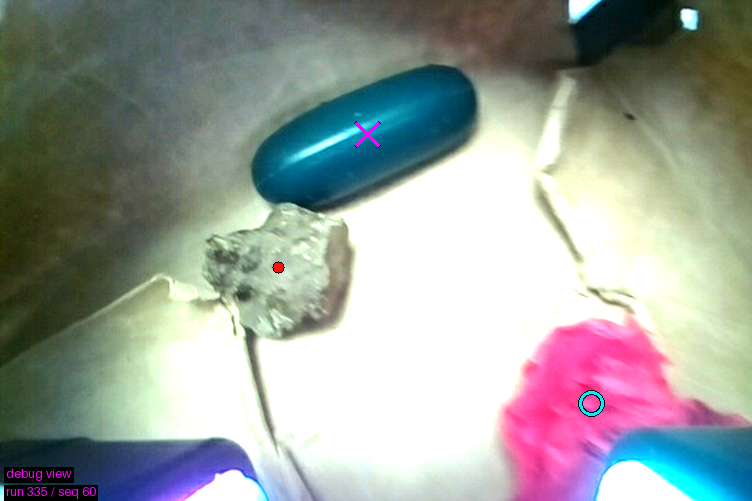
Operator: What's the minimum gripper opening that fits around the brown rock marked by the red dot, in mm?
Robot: Close to 35 mm.
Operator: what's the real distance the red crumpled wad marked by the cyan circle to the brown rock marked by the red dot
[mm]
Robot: ~81 mm
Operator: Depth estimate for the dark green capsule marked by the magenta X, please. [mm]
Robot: The depth is 129 mm.
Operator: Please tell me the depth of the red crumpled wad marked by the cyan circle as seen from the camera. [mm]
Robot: Close to 98 mm.
